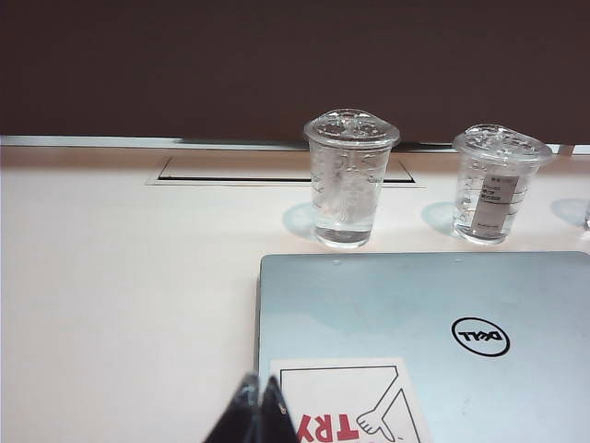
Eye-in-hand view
Question: In this picture, the laptop at column 489, row 328 is left of the gripper or right?
Answer: I'd say right.

Question: Sideways adjustment for the cup at column 351, row 142?
Answer: Estimate: 5.2 centimetres to the right.

Question: remaining end effector advance to the laptop at column 489, row 328?
Answer: Approx. 17.7 centimetres.

Question: What forward distance along the tool axis separates the fingertips from the cup at column 351, row 142?
Answer: Something like 31.2 centimetres.

